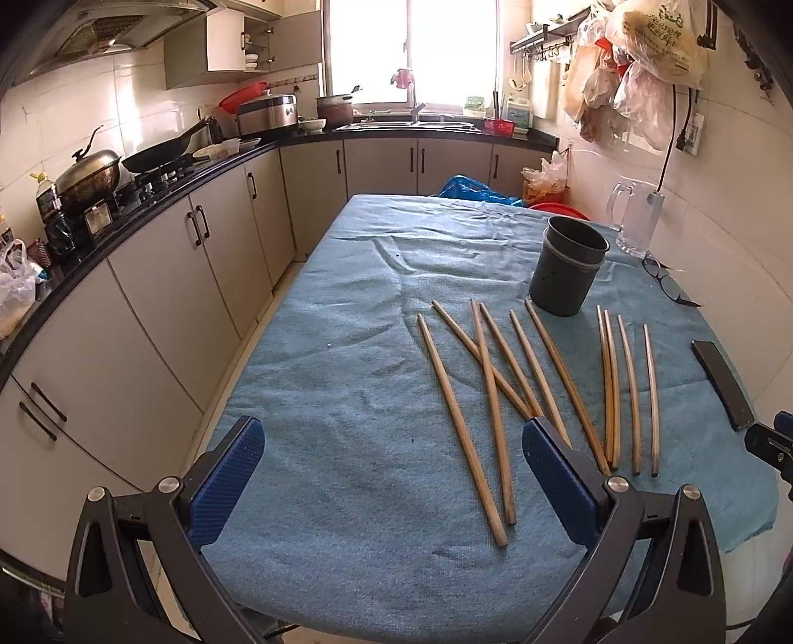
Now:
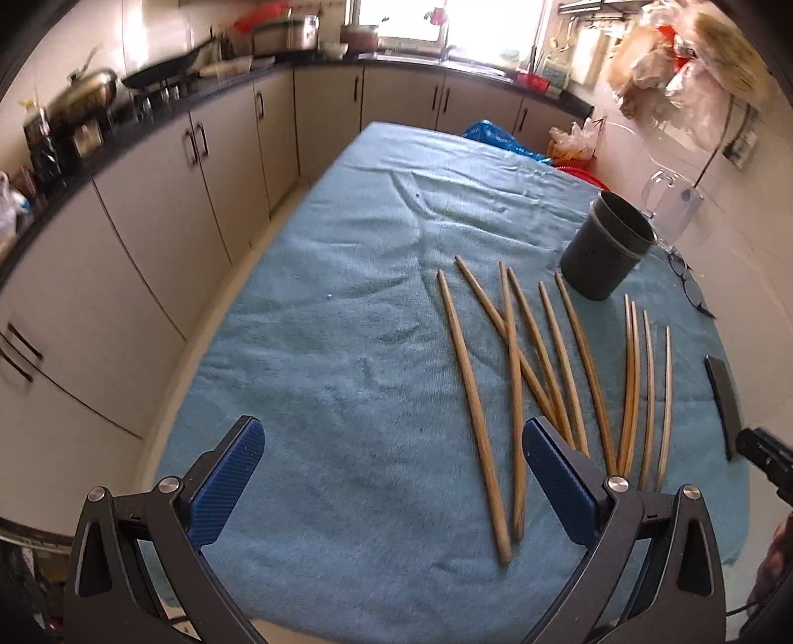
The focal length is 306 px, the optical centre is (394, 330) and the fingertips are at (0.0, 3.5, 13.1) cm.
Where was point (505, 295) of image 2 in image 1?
[477, 326]
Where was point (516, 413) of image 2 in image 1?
[494, 420]
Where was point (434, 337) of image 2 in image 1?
[419, 367]
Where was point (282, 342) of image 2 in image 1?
[293, 384]
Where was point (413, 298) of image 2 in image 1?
[398, 339]
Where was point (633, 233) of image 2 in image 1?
[584, 247]
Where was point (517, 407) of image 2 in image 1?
[495, 415]
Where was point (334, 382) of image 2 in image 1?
[337, 409]
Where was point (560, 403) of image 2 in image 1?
[536, 407]
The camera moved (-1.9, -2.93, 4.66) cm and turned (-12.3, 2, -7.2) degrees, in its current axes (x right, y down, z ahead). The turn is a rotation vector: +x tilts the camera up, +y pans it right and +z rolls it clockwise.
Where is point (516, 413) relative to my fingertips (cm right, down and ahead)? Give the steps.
Match in image 1: (494, 420)
Lens distortion: small
Without the rotation = (494, 420) rotated by (12.3, -2, 7.2) degrees = (471, 362)
Shift in y = 362 - 413 = -51 px
Pixels from centre = 362 - 330 = 32 px
Depth = (focal length * move down - pixels from centre * move ahead) / shift = (306 * (-2.93) - 32 * 4.66) / (-51) = (-896.58 - 149.12) / (-51) = -1045.7 / (-51) = 20.5 cm
Right of the camera: about 8.9 cm
Down from the camera: about 6.1 cm
Offset = (right, down, depth) - fingertips = (8.9, 6.1, 20.5) - (0.0, 3.5, 13.1) = (8.9, 2.6, 7.4) cm
Between the fingers? no
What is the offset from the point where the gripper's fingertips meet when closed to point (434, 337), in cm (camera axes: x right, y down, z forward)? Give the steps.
Match in image 1: (419, 367)
Lens distortion: small
Without the rotation = (419, 367) rotated by (12.3, -2, 7.2) degrees = (408, 303)
Shift in y = 303 - 337 = -34 px
Pixels from centre = 303 - 330 = -27 px
Depth = (focal length * move down - pixels from centre * move ahead) / shift = (306 * (-2.93) - (-27) * 4.66) / (-34) = (-896.58 - (-125.82)) / (-34) = -770.76 / (-34) = 22.7 cm
Right of the camera = (x - centre x) * depth / focal length = (434 - 394) * 22.7 / 306 = 3.0 cm
Down from the camera = (y - centre y) * depth / focal length = (337 - 330) * 22.7 / 306 = 0.5 cm
Offset = (right, down, depth) - fingertips = (3.0, 0.5, 22.7) - (0.0, 3.5, 13.1) = (3.0, -3.0, 9.6) cm
Between the fingers? no
